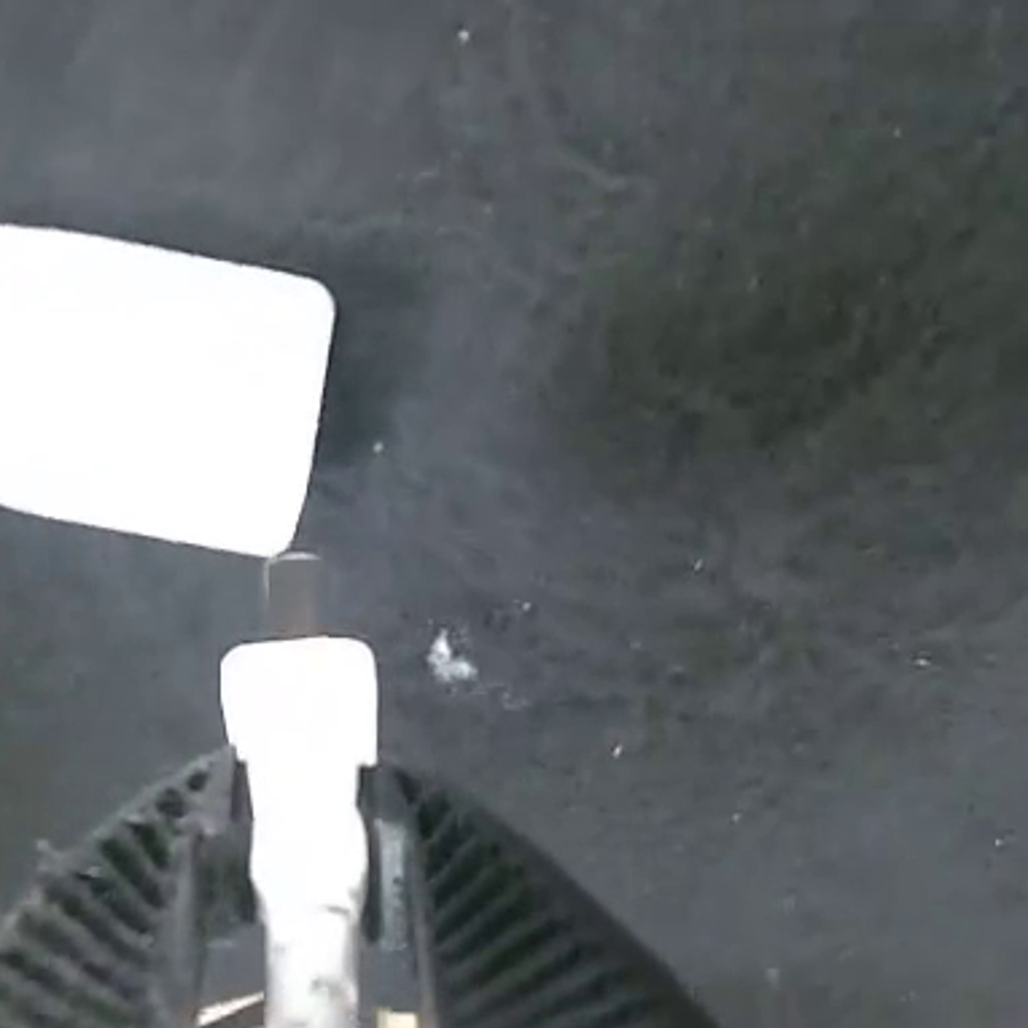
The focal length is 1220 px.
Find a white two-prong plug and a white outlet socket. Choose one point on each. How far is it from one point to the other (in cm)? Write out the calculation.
White two-prong plug: pixel (300, 736), depth ≈ 12.9 cm
White outlet socket: pixel (103, 386), depth ≈ 13.9 cm
Gap across the image ≈ 4.5 cm
Depth gap = 13.9 - 12.9 = 1.0 cm
Distance = √(gap across the image² + depth gap²) = √(4.5² + 1.0²) = 4.6 cm
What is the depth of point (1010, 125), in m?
0.13
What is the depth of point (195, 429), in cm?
14.1
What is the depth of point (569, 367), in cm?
15.6
